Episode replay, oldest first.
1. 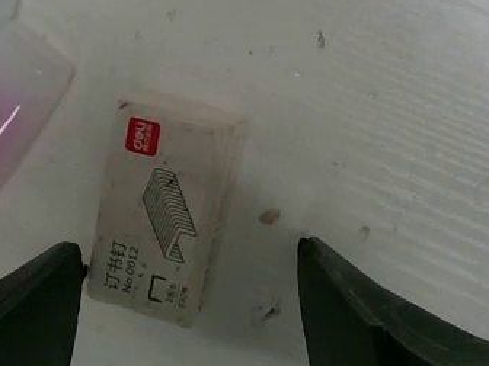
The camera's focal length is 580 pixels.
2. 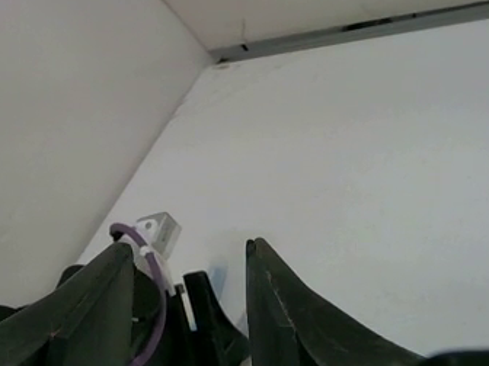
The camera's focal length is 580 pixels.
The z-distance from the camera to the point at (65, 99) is 88.4 cm.
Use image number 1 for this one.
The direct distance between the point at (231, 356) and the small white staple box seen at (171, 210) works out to 4.9 cm.
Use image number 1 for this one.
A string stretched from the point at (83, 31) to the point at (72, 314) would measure 7.5 cm.
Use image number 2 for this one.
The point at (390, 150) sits 65.0 cm from the camera.
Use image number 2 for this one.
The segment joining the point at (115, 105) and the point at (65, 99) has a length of 9.0 cm.
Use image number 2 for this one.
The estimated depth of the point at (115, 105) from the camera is 94.6 cm.
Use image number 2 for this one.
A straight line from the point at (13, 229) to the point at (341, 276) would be 51.1 cm long.
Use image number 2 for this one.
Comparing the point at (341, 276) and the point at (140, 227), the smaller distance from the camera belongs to the point at (140, 227).
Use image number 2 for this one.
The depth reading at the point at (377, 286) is 54.6 cm.
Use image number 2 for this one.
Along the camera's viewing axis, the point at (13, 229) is 83.7 cm out.
